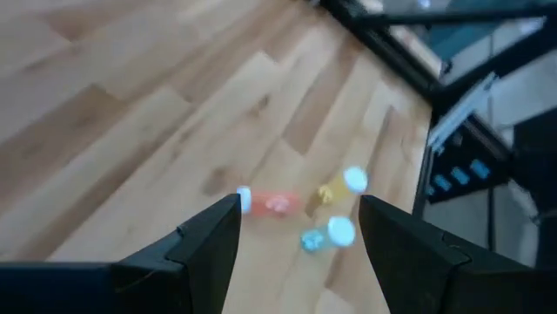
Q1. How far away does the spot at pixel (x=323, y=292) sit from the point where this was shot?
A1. 0.298 m

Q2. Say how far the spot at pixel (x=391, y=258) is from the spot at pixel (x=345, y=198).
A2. 0.283 m

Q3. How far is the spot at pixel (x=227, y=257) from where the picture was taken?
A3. 0.086 m

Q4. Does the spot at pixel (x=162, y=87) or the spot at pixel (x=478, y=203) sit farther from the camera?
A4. The spot at pixel (x=478, y=203)

